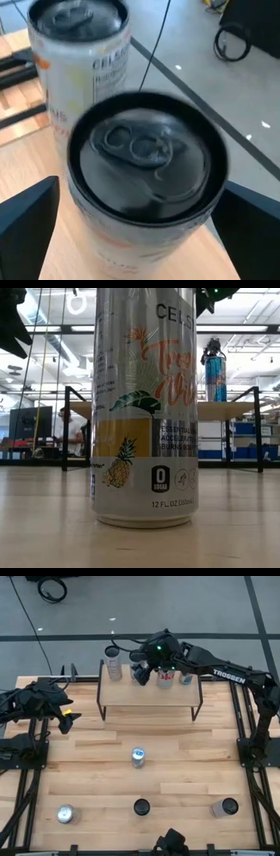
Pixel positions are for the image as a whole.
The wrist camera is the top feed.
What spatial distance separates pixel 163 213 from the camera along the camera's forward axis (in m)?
0.080

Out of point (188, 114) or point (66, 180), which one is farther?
point (66, 180)

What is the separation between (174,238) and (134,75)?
1.821 m

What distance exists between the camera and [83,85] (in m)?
0.140

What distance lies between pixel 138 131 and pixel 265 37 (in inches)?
93.48

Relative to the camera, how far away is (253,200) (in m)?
0.084

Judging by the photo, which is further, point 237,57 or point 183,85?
point 237,57

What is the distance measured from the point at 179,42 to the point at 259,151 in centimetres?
111.3

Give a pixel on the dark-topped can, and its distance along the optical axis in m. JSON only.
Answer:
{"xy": [138, 183], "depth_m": 0.084}

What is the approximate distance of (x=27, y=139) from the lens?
26.3 cm

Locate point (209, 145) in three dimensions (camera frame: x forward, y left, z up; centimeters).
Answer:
(9.5, -2.5, -0.2)

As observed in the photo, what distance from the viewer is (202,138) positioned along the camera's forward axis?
97mm

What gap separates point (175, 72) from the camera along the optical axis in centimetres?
190.6

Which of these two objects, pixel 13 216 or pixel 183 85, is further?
pixel 183 85

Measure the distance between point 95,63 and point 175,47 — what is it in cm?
210.7

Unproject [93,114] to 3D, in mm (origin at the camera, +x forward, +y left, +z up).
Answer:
(95, 18, 10)

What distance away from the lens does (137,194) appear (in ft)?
0.269

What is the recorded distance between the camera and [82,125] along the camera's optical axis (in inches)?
3.63
